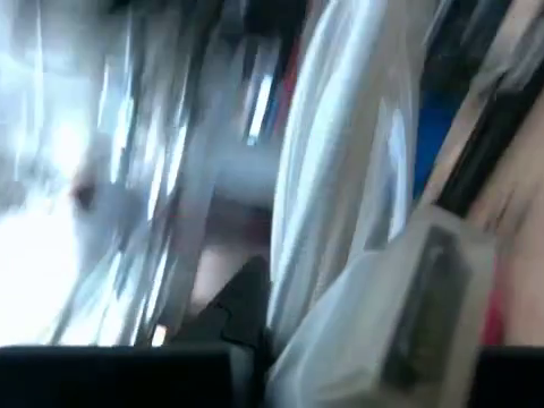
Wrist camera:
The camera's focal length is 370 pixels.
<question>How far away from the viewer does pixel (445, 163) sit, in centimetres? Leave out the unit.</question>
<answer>67</answer>
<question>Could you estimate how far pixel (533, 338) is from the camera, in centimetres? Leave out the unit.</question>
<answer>42</answer>
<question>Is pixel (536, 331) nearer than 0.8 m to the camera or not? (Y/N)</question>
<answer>Y.</answer>
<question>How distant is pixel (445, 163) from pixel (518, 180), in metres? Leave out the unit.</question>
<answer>0.16</answer>
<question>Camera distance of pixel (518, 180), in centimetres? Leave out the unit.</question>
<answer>52</answer>
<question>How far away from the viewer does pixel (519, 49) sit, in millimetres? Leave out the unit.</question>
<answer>532</answer>
